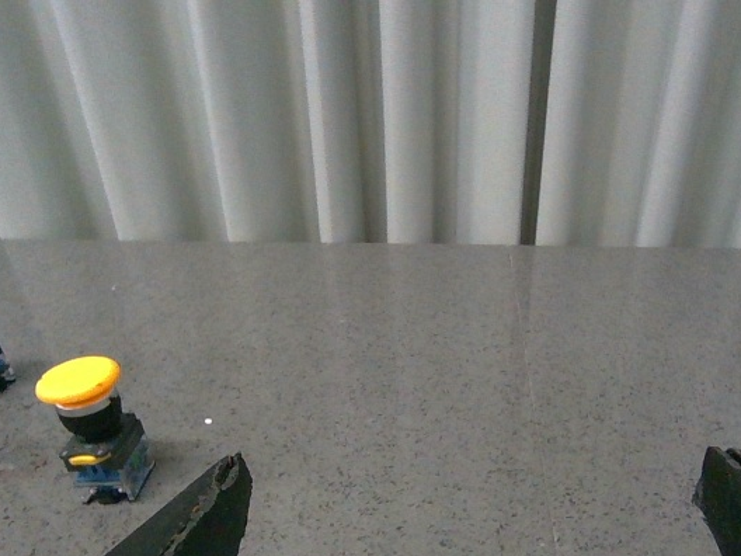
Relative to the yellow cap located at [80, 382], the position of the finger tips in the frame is lower.
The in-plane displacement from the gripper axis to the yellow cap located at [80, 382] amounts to 17.6 cm left and 8.7 cm down.
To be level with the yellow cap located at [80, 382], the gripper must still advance 15.5 cm.
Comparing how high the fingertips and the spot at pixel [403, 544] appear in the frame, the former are higher.
